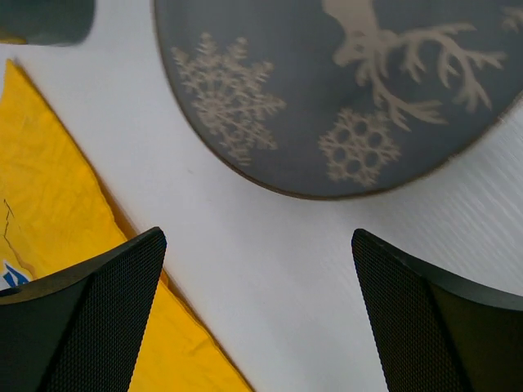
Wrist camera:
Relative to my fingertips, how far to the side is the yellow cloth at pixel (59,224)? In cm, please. left 24.2
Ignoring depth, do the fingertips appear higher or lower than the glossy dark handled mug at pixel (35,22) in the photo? lower
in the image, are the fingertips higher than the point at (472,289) yes
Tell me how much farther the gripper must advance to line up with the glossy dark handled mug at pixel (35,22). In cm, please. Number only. 16.7
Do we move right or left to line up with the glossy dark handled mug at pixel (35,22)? left
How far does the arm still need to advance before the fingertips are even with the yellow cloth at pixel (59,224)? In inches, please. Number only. 5.3
